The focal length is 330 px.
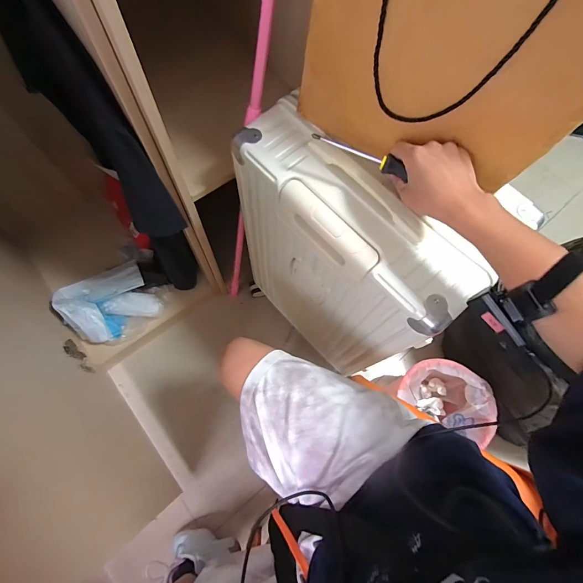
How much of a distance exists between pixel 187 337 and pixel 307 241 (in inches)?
26.87

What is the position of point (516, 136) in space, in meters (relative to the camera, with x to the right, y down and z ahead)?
(0.243, -0.168, 0.360)

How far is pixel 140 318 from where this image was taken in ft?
3.226

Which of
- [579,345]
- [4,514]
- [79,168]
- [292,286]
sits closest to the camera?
[579,345]

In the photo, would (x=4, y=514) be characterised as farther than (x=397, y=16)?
Yes

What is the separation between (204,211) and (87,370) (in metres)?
0.546

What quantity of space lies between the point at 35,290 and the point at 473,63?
1070 mm

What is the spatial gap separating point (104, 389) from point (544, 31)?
3.325ft

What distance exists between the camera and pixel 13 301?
766 millimetres

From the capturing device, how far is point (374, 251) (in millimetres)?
451

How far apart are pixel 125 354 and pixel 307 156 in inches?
32.08

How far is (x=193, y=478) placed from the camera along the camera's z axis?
3.065ft

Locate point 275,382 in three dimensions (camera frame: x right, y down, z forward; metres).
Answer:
(-0.025, 0.145, 0.531)

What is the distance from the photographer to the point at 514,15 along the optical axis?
0.285 meters

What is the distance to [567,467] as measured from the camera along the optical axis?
250mm

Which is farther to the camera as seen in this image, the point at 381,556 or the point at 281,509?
the point at 281,509

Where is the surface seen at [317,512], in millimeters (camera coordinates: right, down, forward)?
(36, 306, 462)

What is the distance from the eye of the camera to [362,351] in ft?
2.234

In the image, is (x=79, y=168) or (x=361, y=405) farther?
(x=79, y=168)

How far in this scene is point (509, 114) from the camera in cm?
35.4

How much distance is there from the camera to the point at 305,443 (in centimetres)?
49.5

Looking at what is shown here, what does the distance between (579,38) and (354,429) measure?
48.4cm

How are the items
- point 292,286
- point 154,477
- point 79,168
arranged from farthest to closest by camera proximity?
point 79,168
point 154,477
point 292,286
